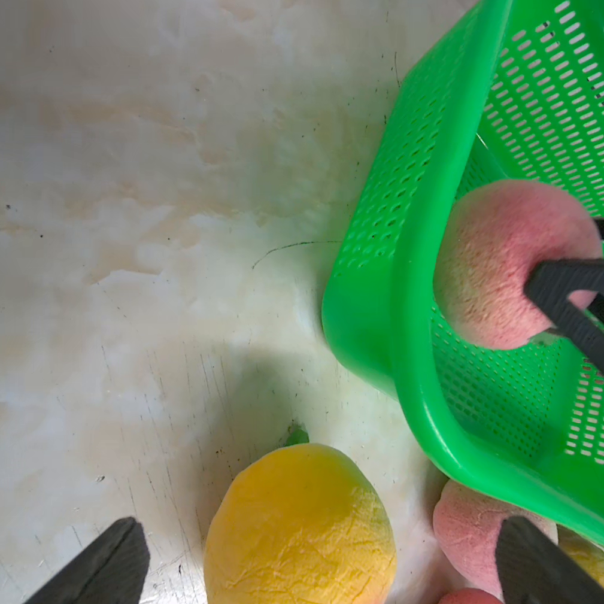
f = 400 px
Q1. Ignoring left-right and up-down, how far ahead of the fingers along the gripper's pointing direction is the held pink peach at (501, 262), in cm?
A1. Roughly 9.5 cm.

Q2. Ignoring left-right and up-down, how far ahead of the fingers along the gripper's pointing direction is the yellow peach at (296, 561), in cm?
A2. Roughly 2.4 cm.

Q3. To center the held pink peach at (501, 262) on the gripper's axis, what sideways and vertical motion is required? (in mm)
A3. 77 mm right and 32 mm up.

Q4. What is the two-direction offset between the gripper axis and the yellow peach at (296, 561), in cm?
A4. 0.6 cm left and 4.2 cm down.

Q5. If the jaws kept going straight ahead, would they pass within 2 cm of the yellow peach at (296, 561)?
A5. Nope.

